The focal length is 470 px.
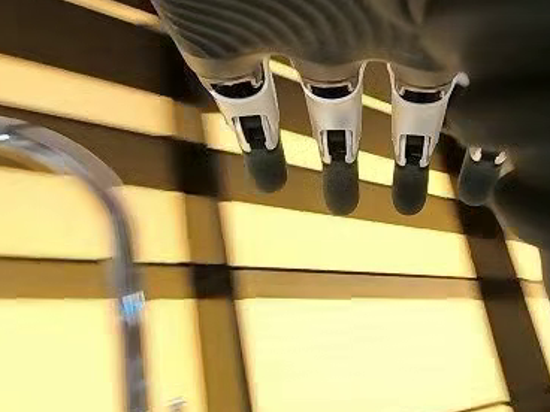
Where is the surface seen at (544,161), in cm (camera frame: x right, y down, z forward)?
(3.0, -0.5, 5.0)

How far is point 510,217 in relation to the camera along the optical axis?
0.188 ft

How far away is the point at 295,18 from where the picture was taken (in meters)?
0.081

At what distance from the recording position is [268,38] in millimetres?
91

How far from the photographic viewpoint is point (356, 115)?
160 mm

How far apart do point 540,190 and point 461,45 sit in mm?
19

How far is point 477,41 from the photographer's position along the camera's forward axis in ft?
0.170

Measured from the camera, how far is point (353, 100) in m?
0.152

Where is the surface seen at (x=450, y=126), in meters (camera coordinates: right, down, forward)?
(0.022, -0.010, 0.059)

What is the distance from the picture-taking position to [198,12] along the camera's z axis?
91mm

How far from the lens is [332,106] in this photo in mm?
148

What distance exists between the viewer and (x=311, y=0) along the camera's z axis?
0.074 meters

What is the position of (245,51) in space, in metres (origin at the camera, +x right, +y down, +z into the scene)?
(-0.005, -0.029, 0.100)

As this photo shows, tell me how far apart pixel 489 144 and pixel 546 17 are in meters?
0.015
